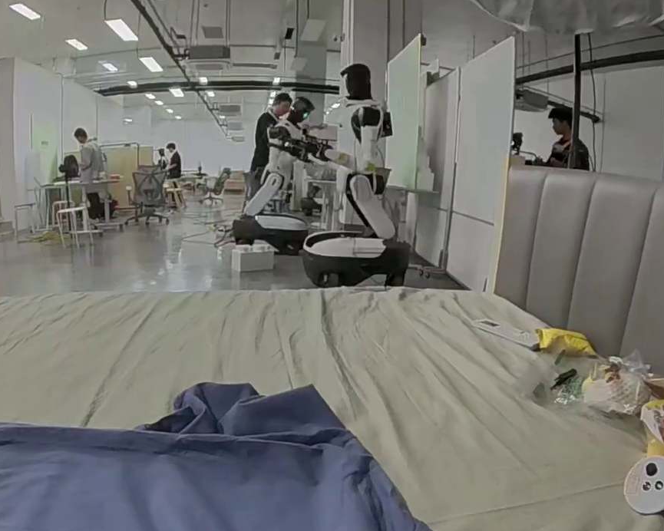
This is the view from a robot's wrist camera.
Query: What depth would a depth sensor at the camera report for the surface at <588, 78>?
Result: About 733 cm from the camera.
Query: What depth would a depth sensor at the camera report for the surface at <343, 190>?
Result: About 302 cm from the camera.
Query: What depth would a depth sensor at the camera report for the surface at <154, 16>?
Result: About 671 cm from the camera.
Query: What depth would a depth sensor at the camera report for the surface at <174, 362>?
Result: About 59 cm from the camera.
